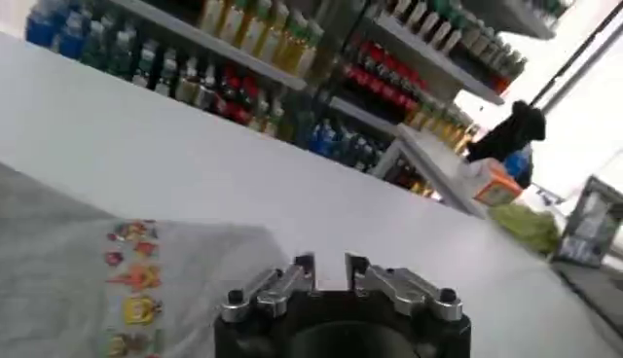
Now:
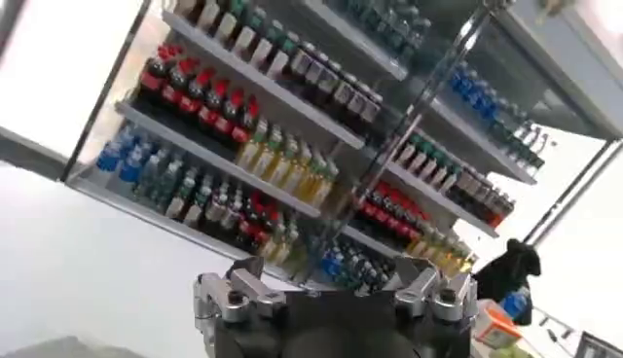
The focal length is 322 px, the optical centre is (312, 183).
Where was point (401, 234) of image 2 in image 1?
[397, 104]
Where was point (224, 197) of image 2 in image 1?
[193, 73]
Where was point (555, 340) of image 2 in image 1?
[549, 205]
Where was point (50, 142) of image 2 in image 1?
out of view
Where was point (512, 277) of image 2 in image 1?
[516, 138]
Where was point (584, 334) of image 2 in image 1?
[590, 179]
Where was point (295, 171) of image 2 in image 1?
[271, 34]
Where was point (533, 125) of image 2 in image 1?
out of view
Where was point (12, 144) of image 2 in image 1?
out of view
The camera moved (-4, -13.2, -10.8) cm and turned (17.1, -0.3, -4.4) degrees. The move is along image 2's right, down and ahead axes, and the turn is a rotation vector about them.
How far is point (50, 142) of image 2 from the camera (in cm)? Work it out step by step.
In image 1: out of view, so can't triangulate
Depth by eye ≈ 171.0 cm
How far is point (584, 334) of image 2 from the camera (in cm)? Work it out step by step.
In image 1: (590, 179)
Lens distortion: small
Without the rotation = (590, 179) rotated by (-17.1, 0.3, 4.4) degrees = (603, 301)
Disparity in y = 301 - 334 = -33 px
Pixels from centre = 301 - 183 = 118 px
Depth = (focal length * move down - pixels from centre * move ahead) / disparity = (322 * (-13.2) - 118 * (-10.8)) / (-33) = (-4250.4 - (-1274.4)) / (-33) = -2976 / (-33) = 90.2 cm
